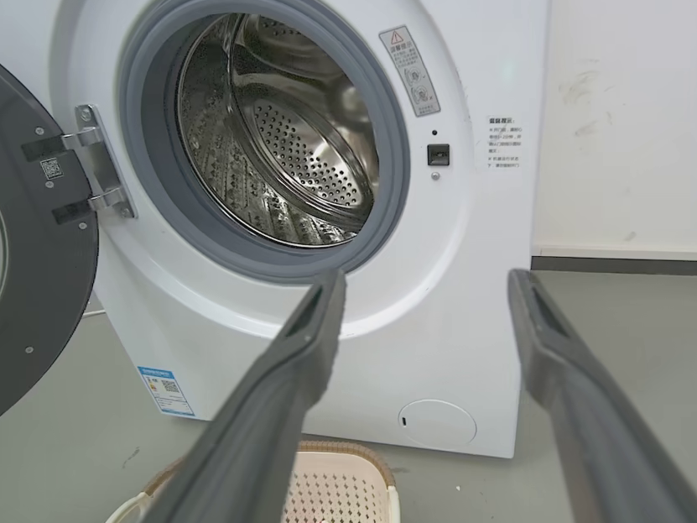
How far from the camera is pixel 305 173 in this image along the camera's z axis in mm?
894

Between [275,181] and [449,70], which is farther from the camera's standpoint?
[275,181]

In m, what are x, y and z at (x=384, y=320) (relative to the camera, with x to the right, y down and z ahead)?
(0.045, 0.074, 0.523)

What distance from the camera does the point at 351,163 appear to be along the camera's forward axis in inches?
33.71

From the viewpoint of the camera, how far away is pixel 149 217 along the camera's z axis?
22.95 inches

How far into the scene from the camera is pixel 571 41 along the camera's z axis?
78.1 centimetres

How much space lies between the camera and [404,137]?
1.371ft

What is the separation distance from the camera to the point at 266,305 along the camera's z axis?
1.941 ft

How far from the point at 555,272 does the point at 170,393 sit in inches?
35.62

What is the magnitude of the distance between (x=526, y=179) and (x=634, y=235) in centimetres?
75.6

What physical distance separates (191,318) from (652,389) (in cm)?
77.5

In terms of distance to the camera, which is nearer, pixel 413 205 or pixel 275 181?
pixel 413 205

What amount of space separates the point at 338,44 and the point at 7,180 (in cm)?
36.6

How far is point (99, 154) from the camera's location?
1.783 ft

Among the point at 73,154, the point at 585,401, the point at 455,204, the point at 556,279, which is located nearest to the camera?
the point at 585,401

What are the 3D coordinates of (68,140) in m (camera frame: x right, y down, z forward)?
(-0.311, -0.135, 0.512)

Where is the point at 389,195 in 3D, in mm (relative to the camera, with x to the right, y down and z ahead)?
(44, -72, 449)

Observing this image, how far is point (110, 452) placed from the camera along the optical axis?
78.2cm

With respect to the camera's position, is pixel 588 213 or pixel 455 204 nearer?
pixel 455 204

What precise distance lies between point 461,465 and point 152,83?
0.664m

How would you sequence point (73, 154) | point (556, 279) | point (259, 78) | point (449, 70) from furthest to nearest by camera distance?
point (556, 279), point (259, 78), point (73, 154), point (449, 70)

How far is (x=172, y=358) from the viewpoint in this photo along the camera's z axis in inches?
27.29
